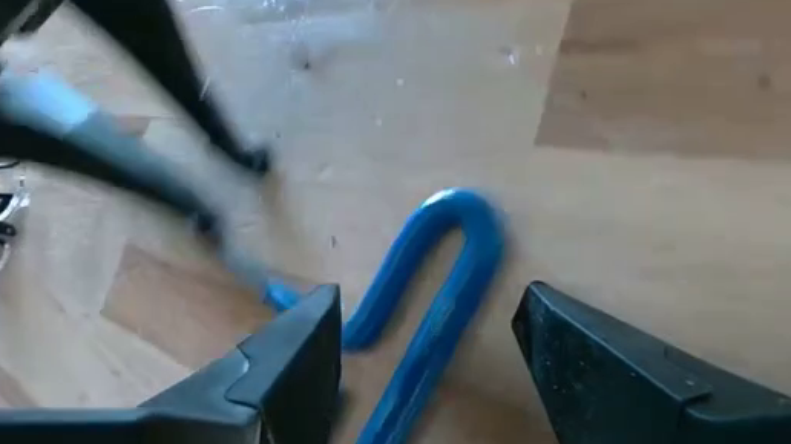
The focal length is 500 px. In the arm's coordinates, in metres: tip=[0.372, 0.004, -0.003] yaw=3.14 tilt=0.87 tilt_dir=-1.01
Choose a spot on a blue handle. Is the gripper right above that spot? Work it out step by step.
Blue handle: at (454, 208)
Where the gripper would land: (473, 316)
Offset right in the picture ≈ -0.003 m
Offset up in the picture ≈ 0.029 m
Picture right, in the arm's axes = (cos(yaw), sin(yaw)) = (cos(3.14), sin(3.14)) = (-1.000, 0.002)
Picture up, in the arm's axes = (-sin(yaw), cos(yaw)) = (-0.002, -1.000)
Move = offset right · picture right + offset up · picture up = -0.003 · (-1.000, 0.002) + 0.029 · (-0.002, -1.000) = (0.003, -0.029) m
Target = tip + move = (0.372, 0.004) + (0.003, -0.029) = (0.375, -0.025) m
Length of the move = √(0.003² + (-0.029)²) = 0.029 m
Lined up (within 0.02 m)? 0.029 ≥ 0.02, so no
